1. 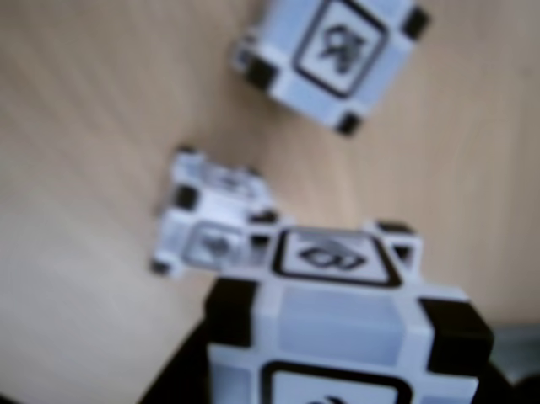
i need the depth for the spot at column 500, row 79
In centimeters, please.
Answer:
roughly 13.4 cm
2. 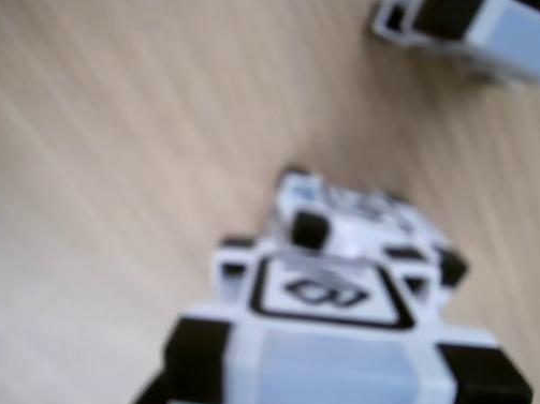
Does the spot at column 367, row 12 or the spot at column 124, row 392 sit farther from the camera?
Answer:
the spot at column 124, row 392
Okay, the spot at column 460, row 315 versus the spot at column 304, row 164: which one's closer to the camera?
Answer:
the spot at column 304, row 164
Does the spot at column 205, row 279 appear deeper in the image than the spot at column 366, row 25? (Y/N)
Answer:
Y
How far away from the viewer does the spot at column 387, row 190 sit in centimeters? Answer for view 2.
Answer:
roughly 15.6 cm
